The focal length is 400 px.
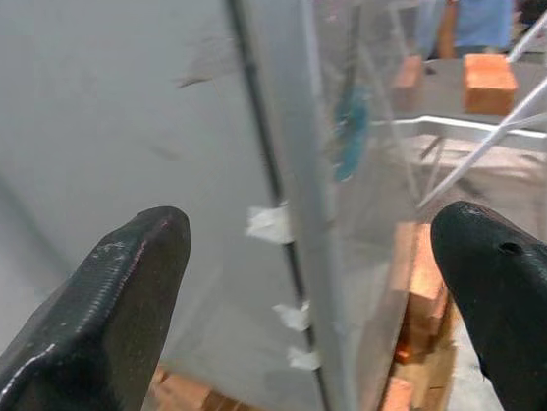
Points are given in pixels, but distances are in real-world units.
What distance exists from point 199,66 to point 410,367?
0.84 m

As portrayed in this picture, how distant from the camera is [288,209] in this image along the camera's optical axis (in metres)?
0.29

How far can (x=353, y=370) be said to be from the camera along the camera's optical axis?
44.1 centimetres

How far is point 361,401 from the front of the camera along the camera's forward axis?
1.666ft

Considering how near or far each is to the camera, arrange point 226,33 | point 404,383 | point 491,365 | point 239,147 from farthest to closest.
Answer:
point 404,383 > point 239,147 > point 226,33 > point 491,365

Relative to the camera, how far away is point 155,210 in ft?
0.30

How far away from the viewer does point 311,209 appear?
293 mm

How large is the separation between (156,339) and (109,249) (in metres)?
0.02

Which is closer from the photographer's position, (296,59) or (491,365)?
(491,365)

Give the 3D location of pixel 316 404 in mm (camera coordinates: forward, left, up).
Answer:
(522, -57, -262)

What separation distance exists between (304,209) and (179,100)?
115 mm

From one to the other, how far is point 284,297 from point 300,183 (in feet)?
0.46

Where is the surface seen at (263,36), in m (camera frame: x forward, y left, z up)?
(0.216, 0.005, 0.091)

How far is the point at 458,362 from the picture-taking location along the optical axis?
34.08 inches

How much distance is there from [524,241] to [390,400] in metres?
0.74

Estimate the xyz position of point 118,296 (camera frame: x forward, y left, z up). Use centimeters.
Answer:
(6.3, 2.4, -1.4)

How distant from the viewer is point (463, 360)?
0.86m

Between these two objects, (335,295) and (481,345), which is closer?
(481,345)

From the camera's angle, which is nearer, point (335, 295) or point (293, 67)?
point (293, 67)

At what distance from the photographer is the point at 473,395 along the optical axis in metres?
0.80

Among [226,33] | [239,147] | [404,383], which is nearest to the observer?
[226,33]

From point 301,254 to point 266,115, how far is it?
0.13 meters

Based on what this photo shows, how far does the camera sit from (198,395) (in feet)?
2.29
